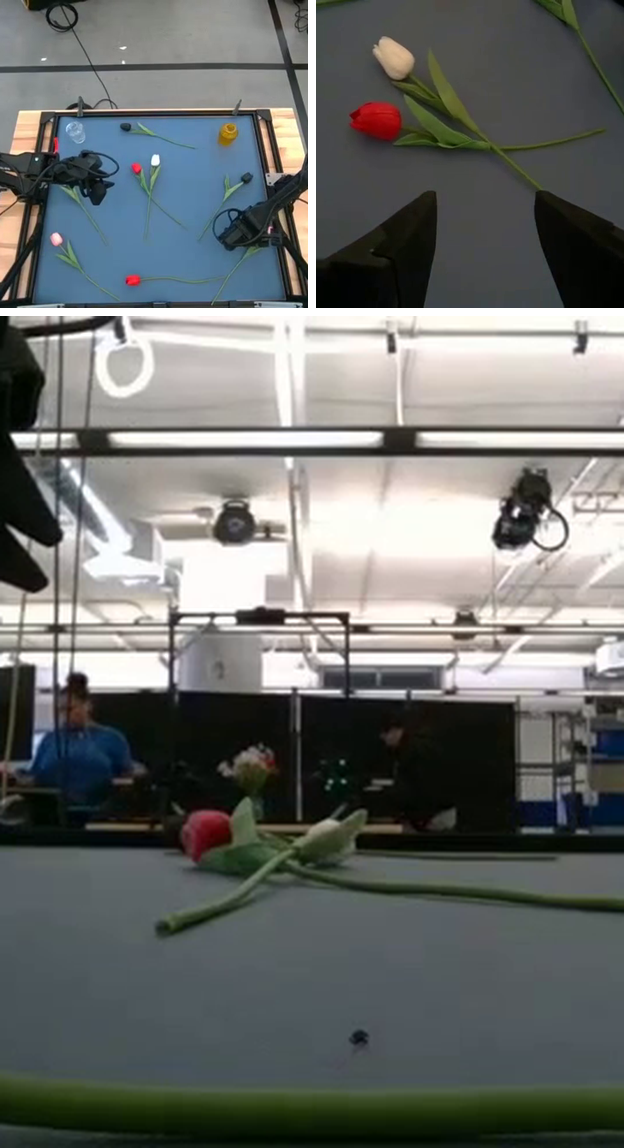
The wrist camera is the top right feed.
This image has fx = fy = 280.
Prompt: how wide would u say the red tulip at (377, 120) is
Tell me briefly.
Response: Around 45 mm, I'd say.

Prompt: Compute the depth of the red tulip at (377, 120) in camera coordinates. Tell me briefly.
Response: 253 mm or so.

